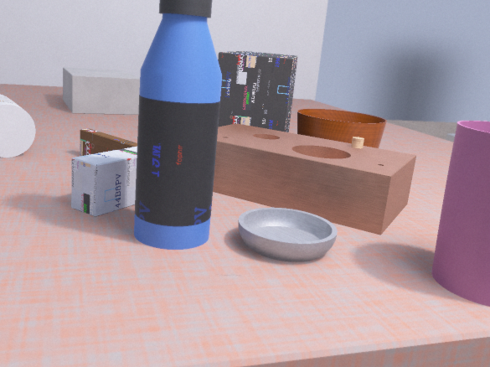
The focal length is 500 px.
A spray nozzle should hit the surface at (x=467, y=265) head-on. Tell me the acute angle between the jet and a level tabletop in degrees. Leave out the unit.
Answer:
2
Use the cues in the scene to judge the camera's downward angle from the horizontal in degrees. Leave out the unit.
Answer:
16
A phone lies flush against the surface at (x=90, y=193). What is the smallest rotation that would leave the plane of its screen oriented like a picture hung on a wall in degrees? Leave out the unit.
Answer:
0
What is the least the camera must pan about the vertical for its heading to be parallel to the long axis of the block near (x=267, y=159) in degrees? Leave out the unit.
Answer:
63
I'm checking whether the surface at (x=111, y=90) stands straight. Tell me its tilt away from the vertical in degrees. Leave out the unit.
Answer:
0
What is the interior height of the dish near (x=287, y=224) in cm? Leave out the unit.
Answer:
1
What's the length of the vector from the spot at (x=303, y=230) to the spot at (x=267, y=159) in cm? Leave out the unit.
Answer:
7
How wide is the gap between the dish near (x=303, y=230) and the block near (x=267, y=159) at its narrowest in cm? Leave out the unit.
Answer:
3
